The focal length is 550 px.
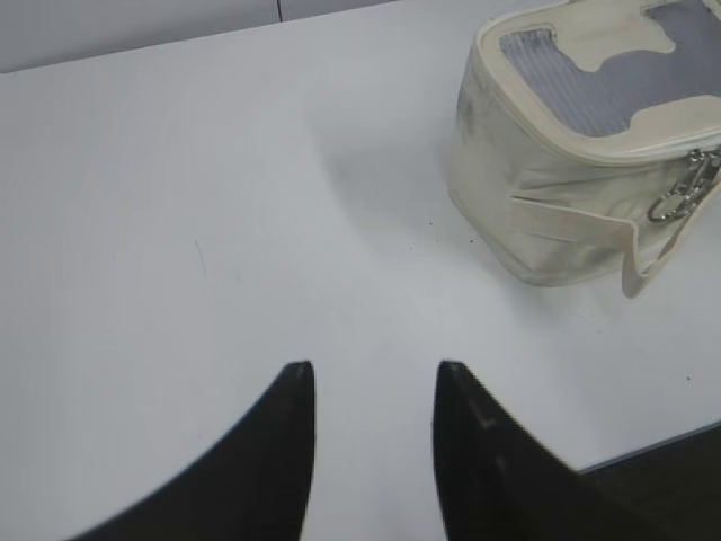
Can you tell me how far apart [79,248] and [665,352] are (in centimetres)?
45.4

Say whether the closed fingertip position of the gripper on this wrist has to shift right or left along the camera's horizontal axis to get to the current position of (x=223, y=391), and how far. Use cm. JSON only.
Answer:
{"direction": "left", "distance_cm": 9.6}

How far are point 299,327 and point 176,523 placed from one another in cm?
34.6

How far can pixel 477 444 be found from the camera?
8.4 cm

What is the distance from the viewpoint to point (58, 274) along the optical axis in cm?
44.3

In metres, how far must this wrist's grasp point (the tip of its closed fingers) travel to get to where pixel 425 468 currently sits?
0.248

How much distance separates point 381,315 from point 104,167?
11.85 inches

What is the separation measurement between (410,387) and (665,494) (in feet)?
0.530

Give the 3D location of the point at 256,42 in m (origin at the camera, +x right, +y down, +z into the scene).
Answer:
(-0.120, -0.240, 0.639)

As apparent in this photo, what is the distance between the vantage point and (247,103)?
0.572m

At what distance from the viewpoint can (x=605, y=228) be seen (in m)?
0.344

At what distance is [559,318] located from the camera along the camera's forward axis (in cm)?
40.7

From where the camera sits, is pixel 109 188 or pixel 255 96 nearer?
pixel 109 188

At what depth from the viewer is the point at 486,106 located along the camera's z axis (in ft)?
1.174

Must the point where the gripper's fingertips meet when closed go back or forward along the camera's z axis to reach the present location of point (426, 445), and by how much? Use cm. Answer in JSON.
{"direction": "forward", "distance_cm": 23.3}

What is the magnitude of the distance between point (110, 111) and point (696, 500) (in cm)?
58.7

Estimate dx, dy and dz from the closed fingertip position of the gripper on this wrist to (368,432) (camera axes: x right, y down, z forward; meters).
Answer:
(0.003, 0.081, 0.239)

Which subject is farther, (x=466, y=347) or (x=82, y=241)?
(x=82, y=241)

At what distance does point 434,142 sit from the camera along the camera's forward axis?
528 mm

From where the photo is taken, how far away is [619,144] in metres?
0.314

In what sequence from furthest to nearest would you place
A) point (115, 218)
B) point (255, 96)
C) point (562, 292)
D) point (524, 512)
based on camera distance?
point (255, 96), point (115, 218), point (562, 292), point (524, 512)

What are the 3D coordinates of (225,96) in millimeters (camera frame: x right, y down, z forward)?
(-140, -162, 579)

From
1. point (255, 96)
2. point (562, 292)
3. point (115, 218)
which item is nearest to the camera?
point (562, 292)

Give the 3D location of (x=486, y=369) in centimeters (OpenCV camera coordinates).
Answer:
(8.7, 8.1, 38.4)

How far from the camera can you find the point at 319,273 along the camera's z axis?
438mm

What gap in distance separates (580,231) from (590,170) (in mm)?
54
